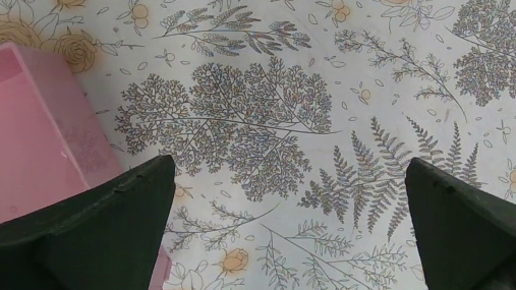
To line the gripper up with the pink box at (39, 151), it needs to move 7 inches to the left.
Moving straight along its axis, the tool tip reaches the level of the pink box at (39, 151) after 3 inches.
